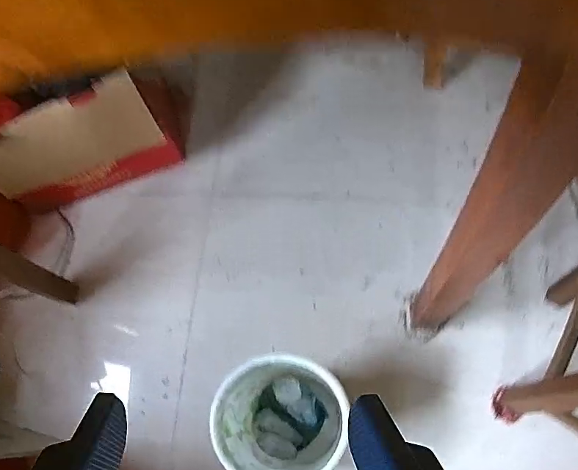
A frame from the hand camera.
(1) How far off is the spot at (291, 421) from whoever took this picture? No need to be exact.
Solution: In this image, the depth of the spot at (291, 421) is roughly 26 in.
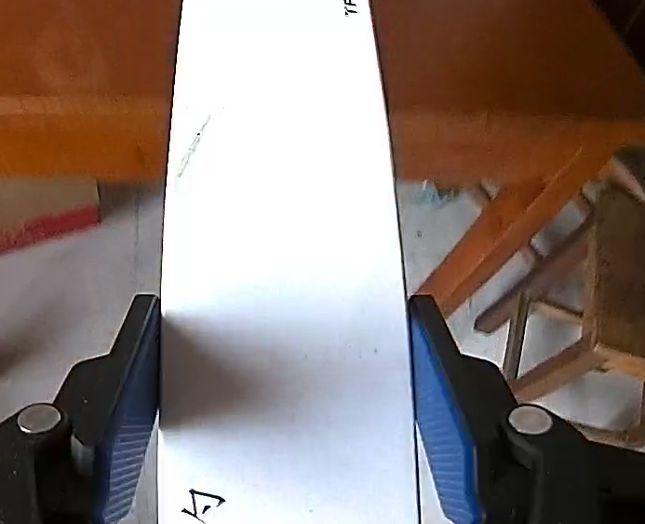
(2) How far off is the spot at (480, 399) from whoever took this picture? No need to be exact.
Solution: In this image, the depth of the spot at (480, 399) is roughly 3 in.
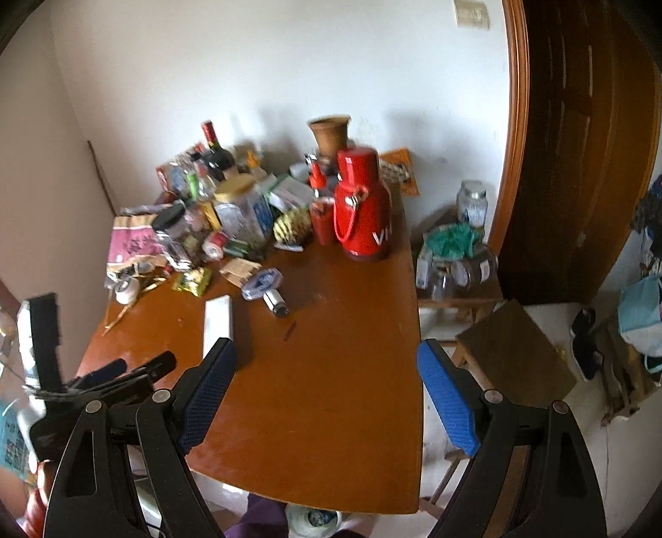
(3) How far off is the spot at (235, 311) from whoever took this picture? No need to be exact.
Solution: In this image, the depth of the spot at (235, 311) is roughly 18 in.
